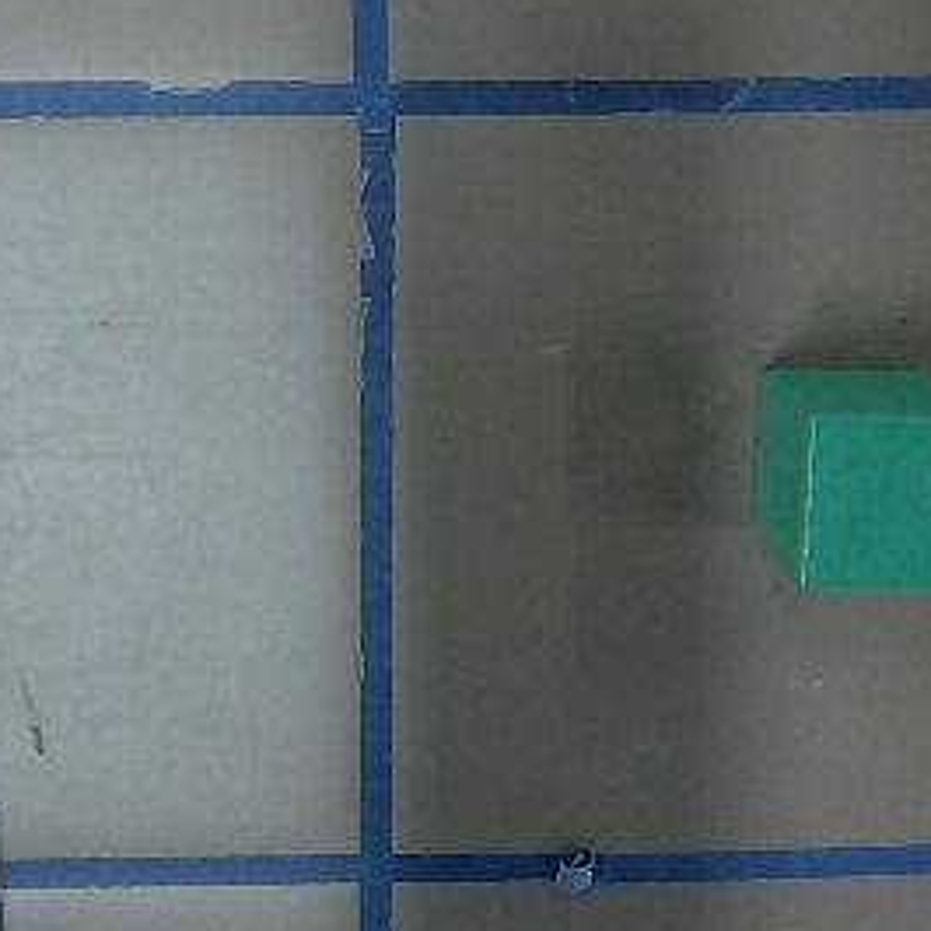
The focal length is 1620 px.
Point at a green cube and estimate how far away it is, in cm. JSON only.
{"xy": [873, 453], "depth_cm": 42.7}
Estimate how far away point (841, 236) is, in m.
0.47
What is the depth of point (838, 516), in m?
0.43
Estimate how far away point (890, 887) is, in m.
0.51
